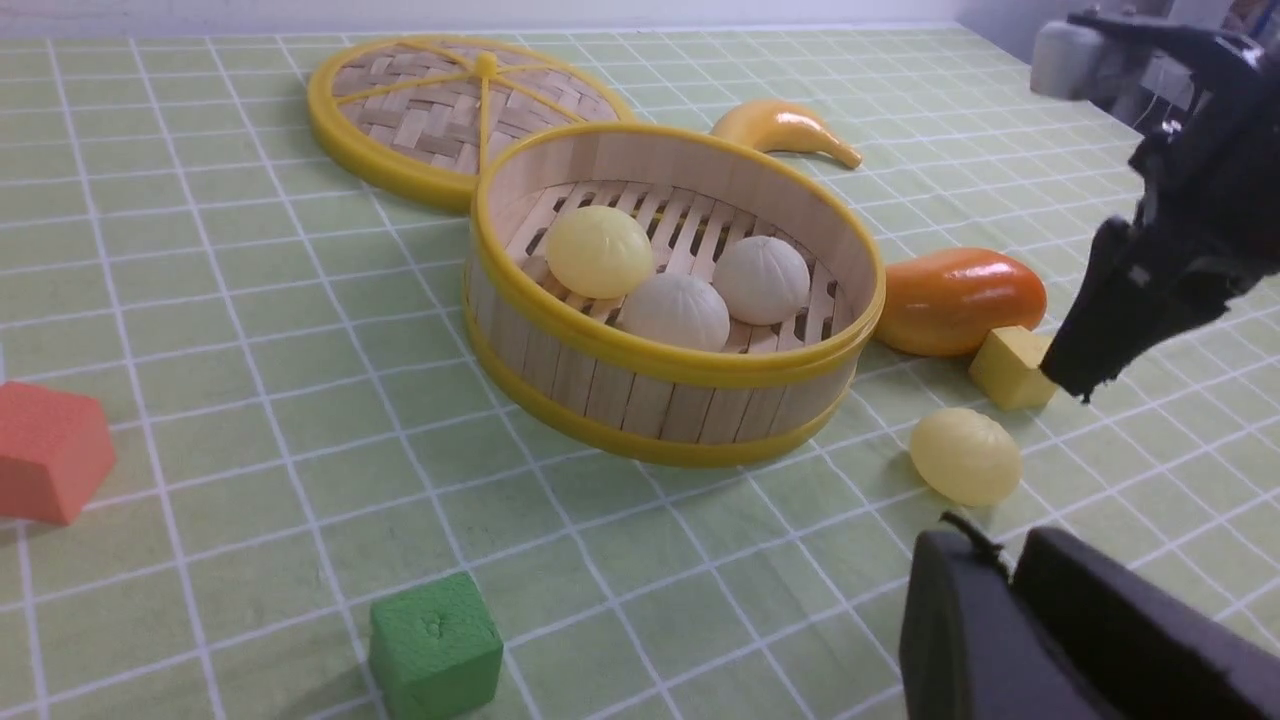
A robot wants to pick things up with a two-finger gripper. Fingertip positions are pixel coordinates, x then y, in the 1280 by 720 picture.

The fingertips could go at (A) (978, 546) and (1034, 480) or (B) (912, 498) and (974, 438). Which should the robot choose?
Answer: B

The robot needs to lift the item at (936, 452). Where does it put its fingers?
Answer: [[877, 431], [1035, 518]]

